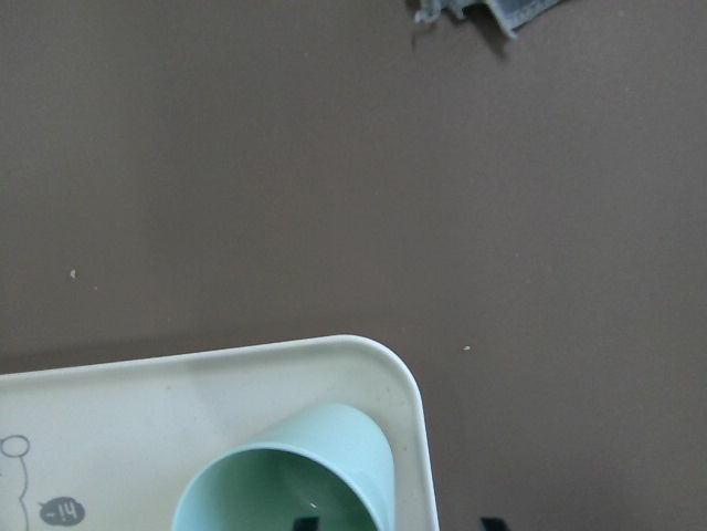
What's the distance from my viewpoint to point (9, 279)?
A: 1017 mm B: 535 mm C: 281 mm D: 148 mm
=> C: 281 mm
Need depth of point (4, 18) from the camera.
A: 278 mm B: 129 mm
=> A: 278 mm
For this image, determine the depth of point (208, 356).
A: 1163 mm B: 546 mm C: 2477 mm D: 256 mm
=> D: 256 mm
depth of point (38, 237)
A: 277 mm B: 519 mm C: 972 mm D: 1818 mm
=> A: 277 mm
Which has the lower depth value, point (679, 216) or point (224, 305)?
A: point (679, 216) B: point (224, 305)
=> A: point (679, 216)
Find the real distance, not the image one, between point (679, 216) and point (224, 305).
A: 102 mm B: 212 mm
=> B: 212 mm
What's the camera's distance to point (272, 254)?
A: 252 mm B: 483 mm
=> A: 252 mm
